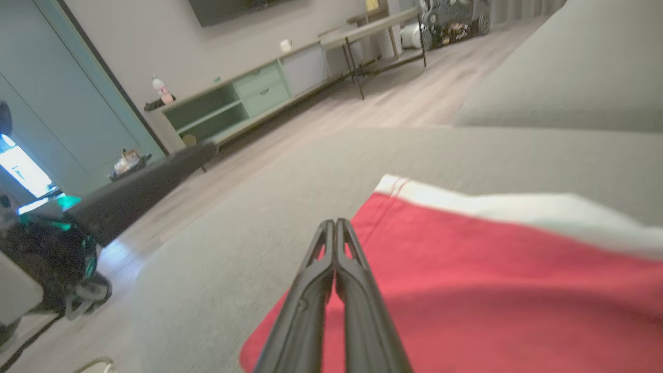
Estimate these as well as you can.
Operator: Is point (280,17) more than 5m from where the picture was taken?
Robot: no
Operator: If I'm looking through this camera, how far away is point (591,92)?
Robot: 0.37m
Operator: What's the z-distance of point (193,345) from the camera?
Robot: 0.23m
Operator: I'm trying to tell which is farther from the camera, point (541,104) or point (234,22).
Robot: point (234,22)
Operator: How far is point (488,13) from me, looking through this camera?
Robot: 2.48m
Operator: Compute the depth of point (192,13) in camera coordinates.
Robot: 1.84m
